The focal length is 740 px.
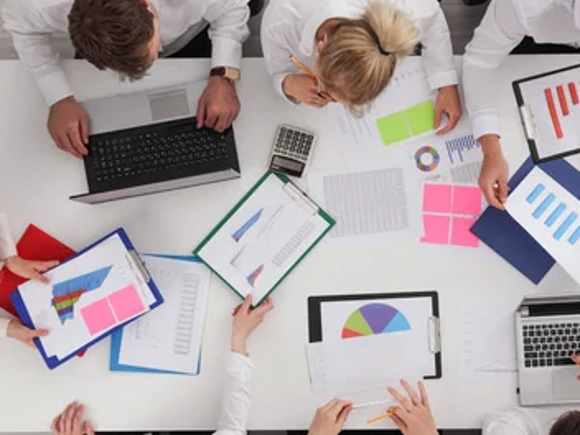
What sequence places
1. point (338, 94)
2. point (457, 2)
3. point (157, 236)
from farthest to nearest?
1. point (457, 2)
2. point (157, 236)
3. point (338, 94)

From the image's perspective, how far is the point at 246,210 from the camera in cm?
196

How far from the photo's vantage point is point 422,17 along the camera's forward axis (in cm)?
186

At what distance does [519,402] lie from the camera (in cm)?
186

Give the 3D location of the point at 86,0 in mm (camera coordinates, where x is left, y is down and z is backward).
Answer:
(444, -476, -1707)

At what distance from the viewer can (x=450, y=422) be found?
1885 millimetres

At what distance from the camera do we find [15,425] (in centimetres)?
200

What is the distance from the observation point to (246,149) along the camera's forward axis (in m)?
1.98

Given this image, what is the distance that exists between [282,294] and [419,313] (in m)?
0.36

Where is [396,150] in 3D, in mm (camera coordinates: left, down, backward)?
(-278, -174, -1931)

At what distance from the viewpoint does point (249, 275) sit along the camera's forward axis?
193 centimetres

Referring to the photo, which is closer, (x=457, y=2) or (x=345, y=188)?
(x=345, y=188)

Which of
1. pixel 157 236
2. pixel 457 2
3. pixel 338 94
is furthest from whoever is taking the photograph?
pixel 457 2

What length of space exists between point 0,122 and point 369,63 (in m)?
1.03

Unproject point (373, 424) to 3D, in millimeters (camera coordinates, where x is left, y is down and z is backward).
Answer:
(-216, 538, -1907)

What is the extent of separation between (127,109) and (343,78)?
0.65 m

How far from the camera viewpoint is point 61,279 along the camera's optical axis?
196 cm

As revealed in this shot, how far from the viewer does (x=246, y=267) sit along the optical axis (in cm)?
194

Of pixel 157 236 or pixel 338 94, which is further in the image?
pixel 157 236

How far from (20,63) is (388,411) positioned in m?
1.32

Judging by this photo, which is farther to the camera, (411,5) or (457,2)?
(457,2)

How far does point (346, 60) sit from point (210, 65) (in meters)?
0.52

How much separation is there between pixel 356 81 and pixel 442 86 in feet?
1.26
